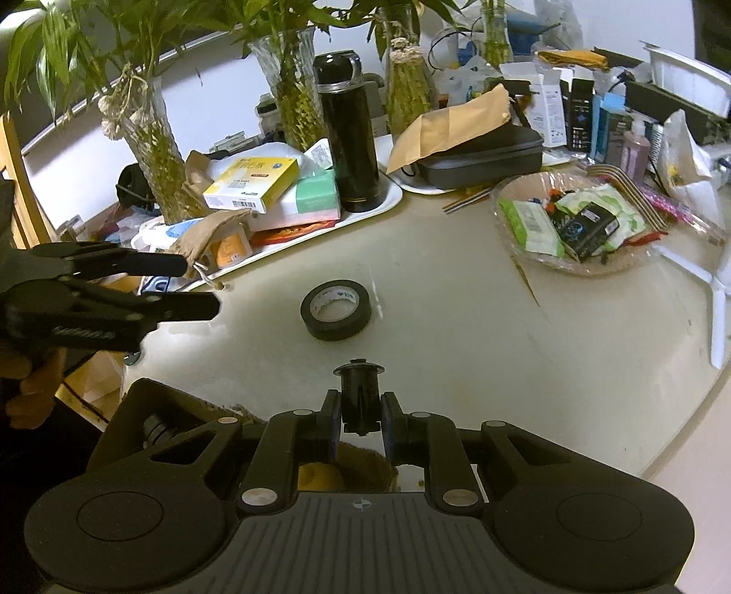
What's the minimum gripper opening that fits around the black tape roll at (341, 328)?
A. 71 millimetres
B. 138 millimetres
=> A.
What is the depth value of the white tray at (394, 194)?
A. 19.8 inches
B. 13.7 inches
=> A.
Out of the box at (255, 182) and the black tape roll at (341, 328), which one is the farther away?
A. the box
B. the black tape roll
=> A.
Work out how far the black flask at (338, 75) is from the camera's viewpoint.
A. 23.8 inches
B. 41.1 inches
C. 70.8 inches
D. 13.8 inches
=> D.
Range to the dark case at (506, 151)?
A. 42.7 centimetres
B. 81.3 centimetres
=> A.
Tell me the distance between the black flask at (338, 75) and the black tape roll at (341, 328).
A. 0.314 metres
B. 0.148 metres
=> A.
